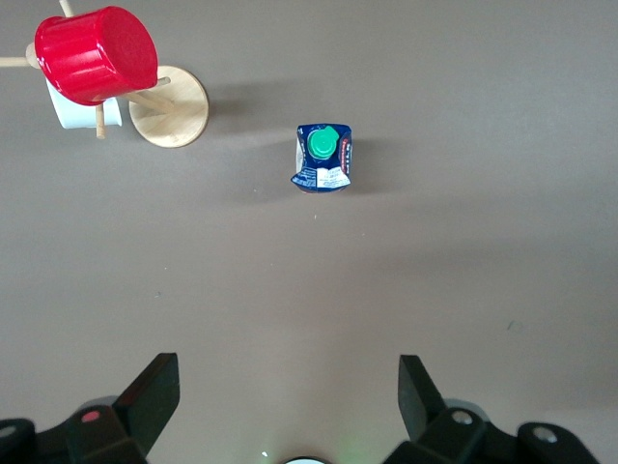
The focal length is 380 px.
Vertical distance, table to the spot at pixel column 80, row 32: 12.0 in
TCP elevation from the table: 18.7 in
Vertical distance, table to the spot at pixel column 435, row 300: 0.0 in
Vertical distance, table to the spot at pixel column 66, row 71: 11.7 in
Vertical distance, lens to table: 24.6 in
